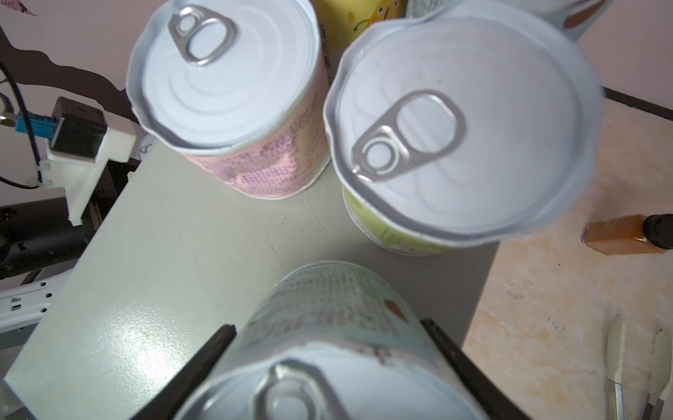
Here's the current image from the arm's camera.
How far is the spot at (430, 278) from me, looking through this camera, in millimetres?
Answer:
115 millimetres.
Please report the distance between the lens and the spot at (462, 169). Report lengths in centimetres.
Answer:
6.6 centimetres.
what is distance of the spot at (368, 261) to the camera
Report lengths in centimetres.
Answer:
12.1 centimetres.
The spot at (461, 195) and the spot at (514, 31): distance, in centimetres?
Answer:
5.3 centimetres.
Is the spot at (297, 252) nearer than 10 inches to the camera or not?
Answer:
Yep.
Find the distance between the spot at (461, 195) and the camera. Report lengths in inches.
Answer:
2.5 inches.
